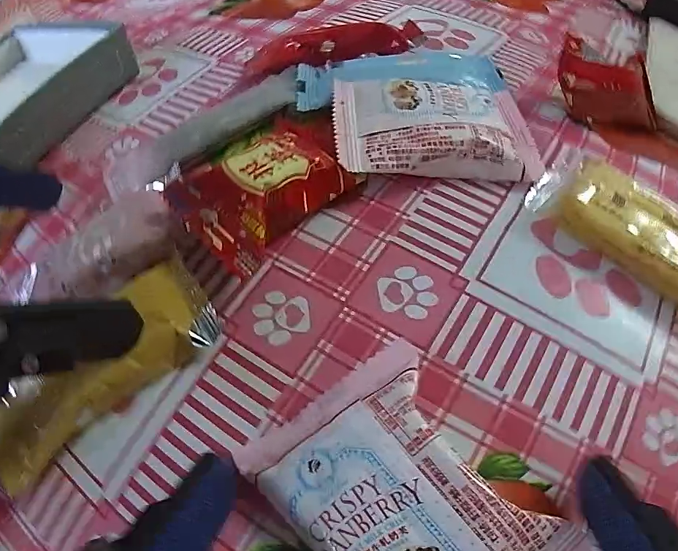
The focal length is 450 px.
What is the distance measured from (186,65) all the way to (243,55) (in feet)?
0.115

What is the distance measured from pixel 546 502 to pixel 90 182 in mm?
221

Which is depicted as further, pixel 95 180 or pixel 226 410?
pixel 95 180

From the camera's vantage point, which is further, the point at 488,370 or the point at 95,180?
the point at 95,180

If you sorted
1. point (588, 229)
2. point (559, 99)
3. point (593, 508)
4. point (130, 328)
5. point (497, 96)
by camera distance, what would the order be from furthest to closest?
point (559, 99) > point (497, 96) > point (588, 229) > point (130, 328) > point (593, 508)

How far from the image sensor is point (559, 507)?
0.328 feet

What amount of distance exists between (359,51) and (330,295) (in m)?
0.138

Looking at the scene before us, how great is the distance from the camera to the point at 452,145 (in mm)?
155

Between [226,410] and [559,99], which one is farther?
[559,99]

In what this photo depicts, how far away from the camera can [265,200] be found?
13.4 centimetres

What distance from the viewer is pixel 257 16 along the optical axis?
26.6 centimetres

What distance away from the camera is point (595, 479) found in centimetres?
8.8

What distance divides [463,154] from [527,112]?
0.065 meters

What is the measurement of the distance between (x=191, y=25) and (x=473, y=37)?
18.9cm

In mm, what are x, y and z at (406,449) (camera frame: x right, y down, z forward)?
(15, 40, 97)

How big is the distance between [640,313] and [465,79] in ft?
0.402

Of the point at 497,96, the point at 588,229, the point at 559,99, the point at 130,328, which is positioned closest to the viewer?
the point at 130,328

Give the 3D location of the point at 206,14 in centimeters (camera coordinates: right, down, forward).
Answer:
(-10.2, -19.1, 28.0)

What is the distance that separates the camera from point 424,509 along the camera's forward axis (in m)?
0.089

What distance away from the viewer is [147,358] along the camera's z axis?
0.409 ft

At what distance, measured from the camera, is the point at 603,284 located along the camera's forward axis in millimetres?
136

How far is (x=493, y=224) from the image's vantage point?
153mm

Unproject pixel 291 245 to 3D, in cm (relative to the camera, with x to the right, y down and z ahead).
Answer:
(-1.7, -1.1, 15.5)
